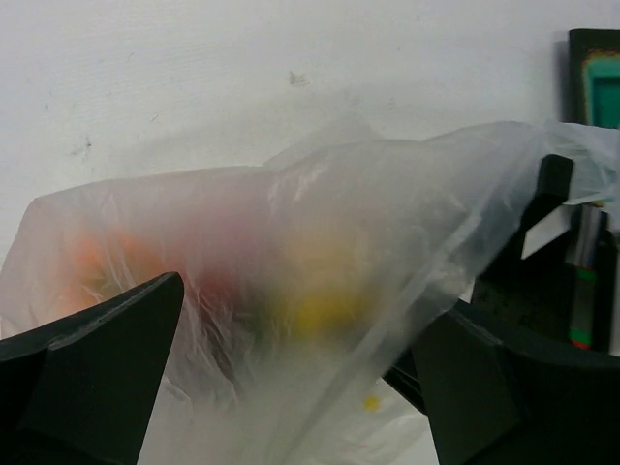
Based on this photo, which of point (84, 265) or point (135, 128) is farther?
point (135, 128)

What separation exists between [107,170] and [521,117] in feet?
1.37

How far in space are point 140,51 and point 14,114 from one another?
4.74 inches

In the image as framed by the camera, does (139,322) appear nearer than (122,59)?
Yes

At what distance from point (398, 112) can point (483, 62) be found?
4.46 inches

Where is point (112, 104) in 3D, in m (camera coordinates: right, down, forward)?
(-0.172, -0.120, 0.333)

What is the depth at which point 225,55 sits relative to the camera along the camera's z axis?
350 millimetres

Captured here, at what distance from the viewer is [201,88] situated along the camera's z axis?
0.34 m

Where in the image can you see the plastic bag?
(368, 203)

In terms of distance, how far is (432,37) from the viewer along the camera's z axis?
1.261ft

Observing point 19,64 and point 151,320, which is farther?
point 19,64

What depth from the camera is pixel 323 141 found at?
356mm

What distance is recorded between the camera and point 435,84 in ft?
1.26

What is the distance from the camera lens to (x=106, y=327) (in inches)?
3.82

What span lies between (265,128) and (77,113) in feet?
0.54

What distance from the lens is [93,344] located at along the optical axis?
3.59 inches

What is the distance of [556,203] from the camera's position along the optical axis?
0.498 feet

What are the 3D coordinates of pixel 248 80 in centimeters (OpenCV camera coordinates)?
(-5.4, -14.8, 35.3)
